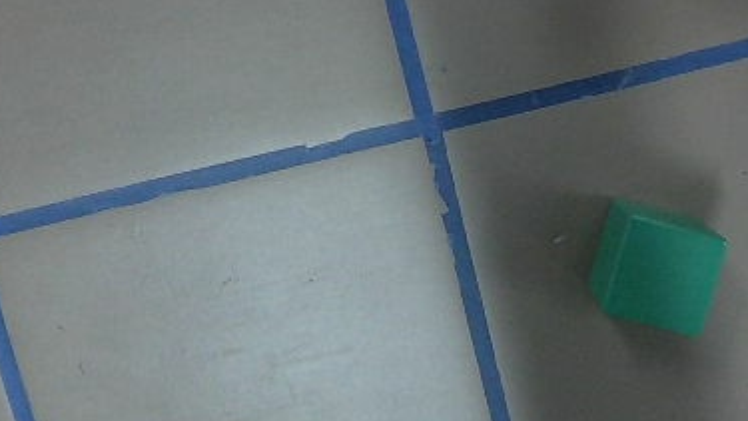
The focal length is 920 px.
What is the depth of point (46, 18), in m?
0.455
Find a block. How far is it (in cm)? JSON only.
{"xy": [655, 274], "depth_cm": 43.6}
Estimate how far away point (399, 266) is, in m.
0.479
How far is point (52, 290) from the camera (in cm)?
47.2
